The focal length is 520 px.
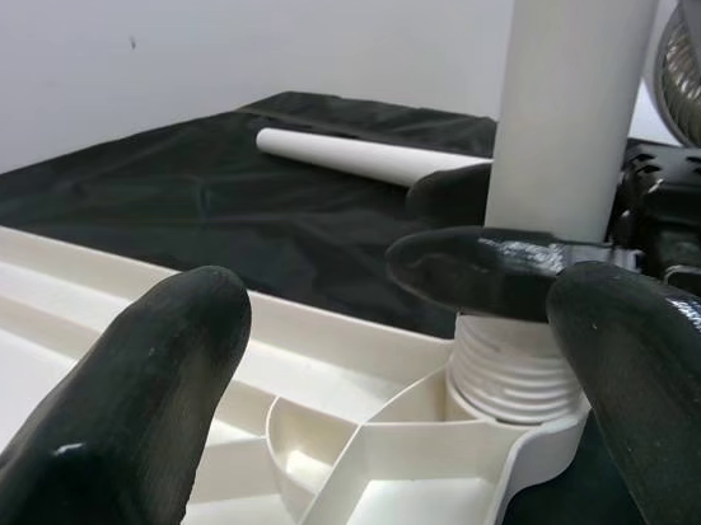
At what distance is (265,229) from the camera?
36.2 centimetres

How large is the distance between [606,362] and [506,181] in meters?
0.086

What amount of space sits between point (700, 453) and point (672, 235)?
10.2 centimetres

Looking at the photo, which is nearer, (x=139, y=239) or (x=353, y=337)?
(x=353, y=337)

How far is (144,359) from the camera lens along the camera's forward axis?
65 mm

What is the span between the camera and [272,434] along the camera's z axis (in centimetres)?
19.9

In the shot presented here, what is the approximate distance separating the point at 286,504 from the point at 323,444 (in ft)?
0.078

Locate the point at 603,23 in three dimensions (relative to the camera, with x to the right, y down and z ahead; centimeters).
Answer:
(6.5, -6.1, 13.0)

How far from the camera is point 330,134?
0.513 m

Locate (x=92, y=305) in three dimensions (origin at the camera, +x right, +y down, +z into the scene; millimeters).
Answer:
(-140, 23, 281)

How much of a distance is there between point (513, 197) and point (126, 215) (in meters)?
0.325

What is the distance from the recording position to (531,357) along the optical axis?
168mm

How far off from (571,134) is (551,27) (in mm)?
29

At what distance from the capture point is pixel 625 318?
7.8 centimetres

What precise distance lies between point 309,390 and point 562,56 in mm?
157

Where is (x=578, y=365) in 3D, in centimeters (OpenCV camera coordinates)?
(4.1, 1.8, 9.2)

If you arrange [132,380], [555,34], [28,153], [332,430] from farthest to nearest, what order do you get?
[28,153] → [332,430] → [555,34] → [132,380]

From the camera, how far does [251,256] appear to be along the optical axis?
33.3 cm

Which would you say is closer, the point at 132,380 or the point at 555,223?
the point at 132,380

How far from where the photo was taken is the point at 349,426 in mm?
190

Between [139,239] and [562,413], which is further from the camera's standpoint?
[139,239]

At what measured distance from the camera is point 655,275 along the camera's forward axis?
0.462 ft

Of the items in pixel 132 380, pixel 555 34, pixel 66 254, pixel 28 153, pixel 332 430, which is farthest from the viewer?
pixel 28 153
